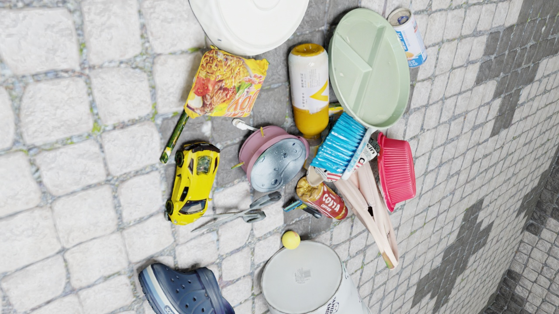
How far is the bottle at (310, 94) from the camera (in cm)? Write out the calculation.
Edges: (308, 43), (311, 145)
Real size ≈ 18.4 cm
Size in the image = √((311 - 308)² + (145 - 43)²) = 102 px
Focal length ≈ 400 px
Depth = focal length × real size / size in the image = 400 × 18.4 / 102 = 72.2 cm
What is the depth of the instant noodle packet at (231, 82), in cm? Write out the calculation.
Edges: (218, 48), (193, 118)
Real size ≈ 11.1 cm
Size in the image = √((218 - 193)² + (118 - 48)²) = 74 px
Depth = focal length × real size / size in the image = 400 × 11.1 / 74 = 60.0 cm
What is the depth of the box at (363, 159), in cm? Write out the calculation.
Edges: (307, 180), (379, 147)
Real size ≈ 16.3 cm
Size in the image = √((379 - 307)² + (180 - 147)²) = 79 px
Depth = focal length × real size / size in the image = 400 × 16.3 / 79 = 82.5 cm
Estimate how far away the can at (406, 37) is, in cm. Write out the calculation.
Edges: (396, 9), (422, 64)
Real size ≈ 12.9 cm
Size in the image = √((422 - 396)² + (64 - 9)²) = 61 px
Depth = focal length × real size / size in the image = 400 × 12.9 / 61 = 84.6 cm
